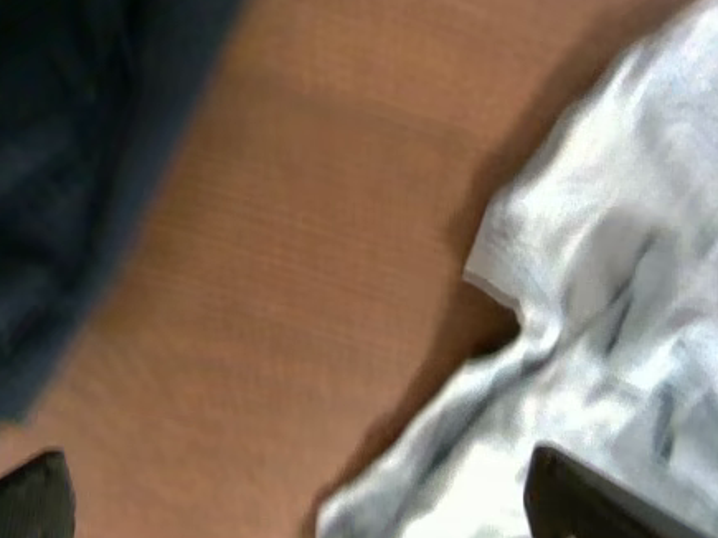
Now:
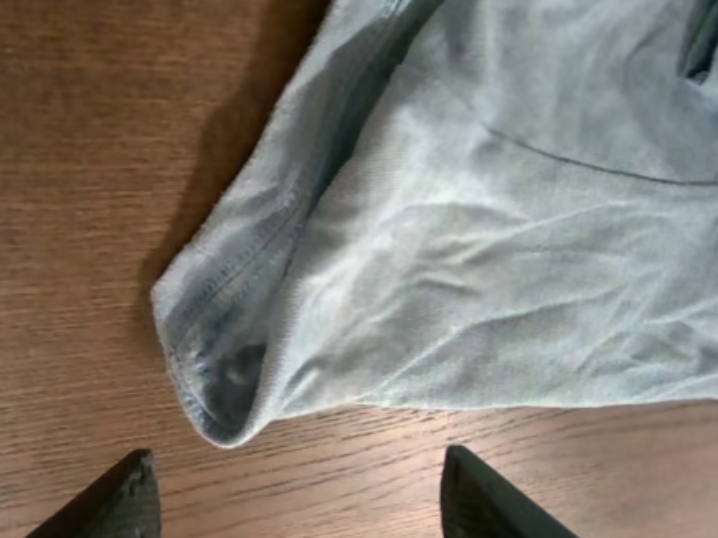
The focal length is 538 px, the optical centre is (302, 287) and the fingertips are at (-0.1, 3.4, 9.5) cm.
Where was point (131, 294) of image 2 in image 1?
[307, 504]
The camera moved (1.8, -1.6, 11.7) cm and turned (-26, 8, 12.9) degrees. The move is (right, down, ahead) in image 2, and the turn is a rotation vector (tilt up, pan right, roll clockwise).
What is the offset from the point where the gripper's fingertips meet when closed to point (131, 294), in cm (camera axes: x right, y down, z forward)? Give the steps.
Match in image 1: (307, 504)
Lens distortion: small
Without the rotation = (307, 504) rotated by (26, -8, -12.9) degrees = (252, 253)
Shift in x = 252 - 131 = 121 px
Pixels from centre = 252 - 302 = -50 px
Depth = (focal length * move right - pixels from centre * move ahead) / shift = (538 * 1.8 - (-50) * 11.7) / 121 = (968.4 - (-585)) / 121 = 1553.4 / 121 = 12.8 cm
Right of the camera = (x - centre x) * depth / focal length = (131 - 302) * 12.8 / 538 = -4.1 cm
Down from the camera = (y - centre y) * depth / focal length = (294 - 287) * 12.8 / 538 = 0.2 cm
Offset = (right, down, depth) - fingertips = (-4.1, 0.2, 12.8) - (-0.1, 3.4, 9.5) = (-4.0, -3.2, 3.3) cm
Would the fingertips close on that exact spot? no
